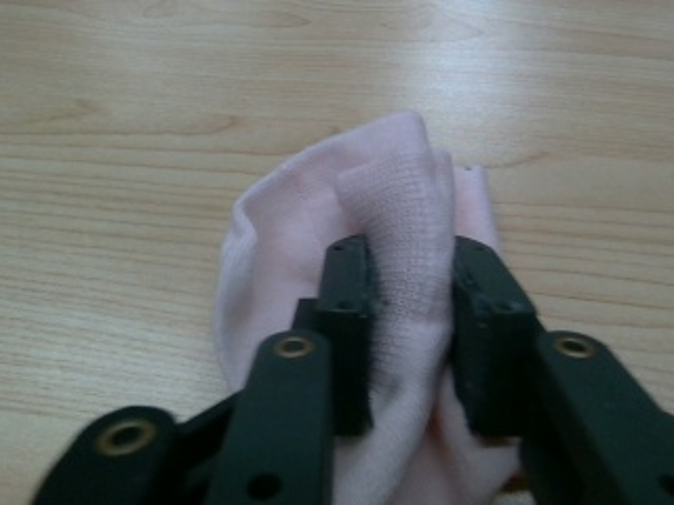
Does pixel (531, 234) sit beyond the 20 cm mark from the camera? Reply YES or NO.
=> NO
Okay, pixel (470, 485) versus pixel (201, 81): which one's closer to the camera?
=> pixel (470, 485)
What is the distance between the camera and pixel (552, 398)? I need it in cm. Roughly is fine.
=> approx. 6 cm
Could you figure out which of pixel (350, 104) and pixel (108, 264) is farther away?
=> pixel (350, 104)
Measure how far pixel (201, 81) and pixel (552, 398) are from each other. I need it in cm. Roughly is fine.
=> approx. 15 cm
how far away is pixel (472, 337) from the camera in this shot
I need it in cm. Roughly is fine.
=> approx. 7 cm
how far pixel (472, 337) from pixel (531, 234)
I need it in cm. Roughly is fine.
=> approx. 6 cm
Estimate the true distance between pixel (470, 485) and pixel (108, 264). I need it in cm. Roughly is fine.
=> approx. 10 cm
